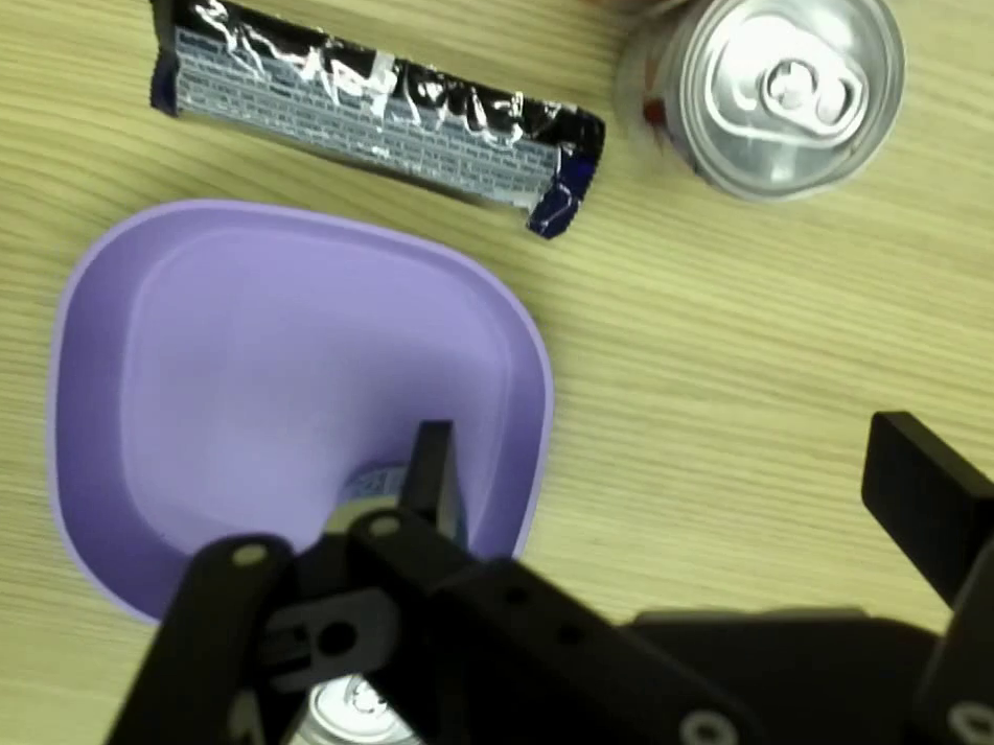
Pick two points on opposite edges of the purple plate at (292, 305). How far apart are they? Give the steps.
Physical span ≈ 18.7 cm
Edge pixels: (46, 434), (543, 343)
Apparent span = √((543 − 46)² + (434 − 343)²) = 505 px
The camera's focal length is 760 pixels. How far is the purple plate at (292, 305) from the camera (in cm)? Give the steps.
Distance from the camera = focal length × physical span / apparent span = 760 × 18.7 / 505 = 28.1 cm
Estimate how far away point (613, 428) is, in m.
0.323
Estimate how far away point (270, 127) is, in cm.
26.2
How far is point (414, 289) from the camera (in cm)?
29.8
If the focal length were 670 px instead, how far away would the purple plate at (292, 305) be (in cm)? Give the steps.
Distance from the camera = focal length × physical span / apparent span = 670 × 18.7 / 505 = 24.8 cm
